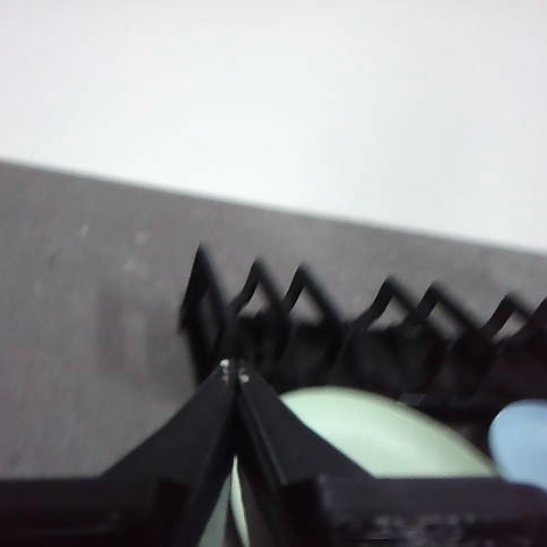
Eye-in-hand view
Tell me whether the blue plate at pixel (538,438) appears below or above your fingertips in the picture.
Below.
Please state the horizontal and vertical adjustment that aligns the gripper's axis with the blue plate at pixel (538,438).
Right 254 millimeters and down 209 millimeters.
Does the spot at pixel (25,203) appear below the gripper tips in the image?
No.
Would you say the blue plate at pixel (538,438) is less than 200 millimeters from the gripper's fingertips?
No.
